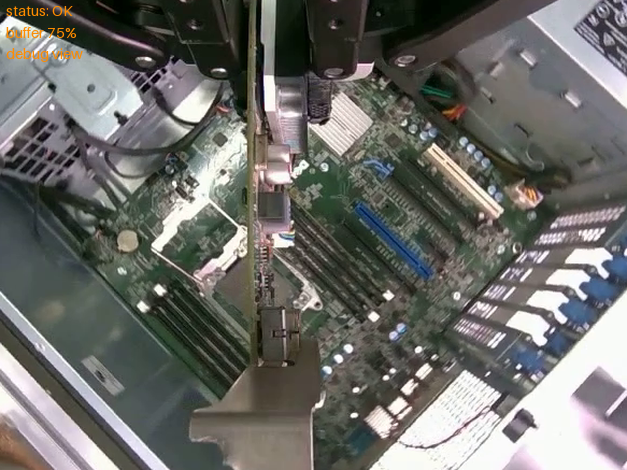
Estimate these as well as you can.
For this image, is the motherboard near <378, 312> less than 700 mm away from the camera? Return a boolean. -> true
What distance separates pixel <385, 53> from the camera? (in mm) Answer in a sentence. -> It's about 98 mm away.
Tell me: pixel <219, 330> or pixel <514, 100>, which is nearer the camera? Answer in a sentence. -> Pretty sure it's pixel <514, 100>.
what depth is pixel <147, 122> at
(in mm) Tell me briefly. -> Depth: 396 mm.
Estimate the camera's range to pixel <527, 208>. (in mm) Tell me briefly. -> 385 mm or so.
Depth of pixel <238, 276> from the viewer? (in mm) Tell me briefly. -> About 375 mm from the camera.
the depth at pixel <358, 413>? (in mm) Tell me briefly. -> 372 mm, roughly.
